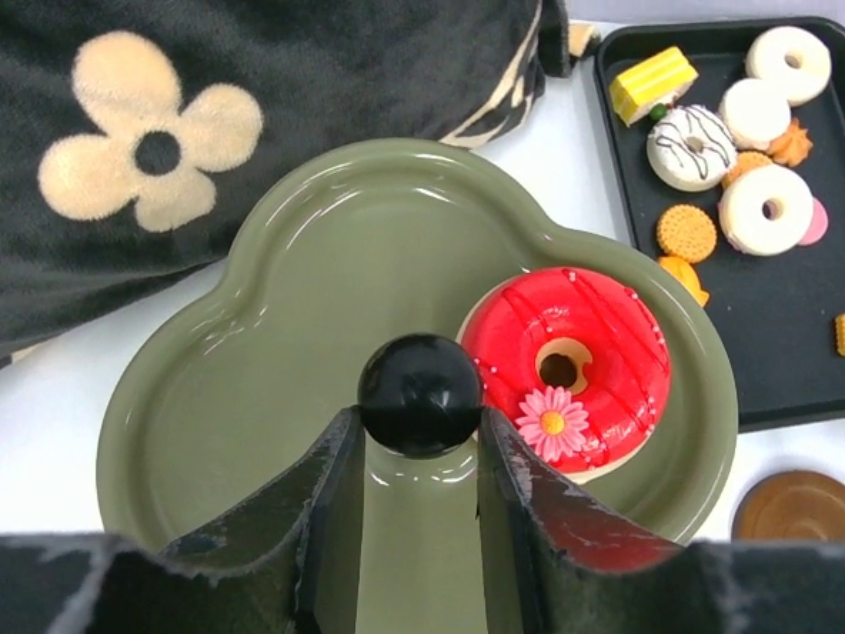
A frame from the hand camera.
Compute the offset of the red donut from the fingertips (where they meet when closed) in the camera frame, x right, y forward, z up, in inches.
(1.6, 1.4, 0.8)

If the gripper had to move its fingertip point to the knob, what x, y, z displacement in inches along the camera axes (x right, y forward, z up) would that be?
(0.0, -0.6, 0.4)

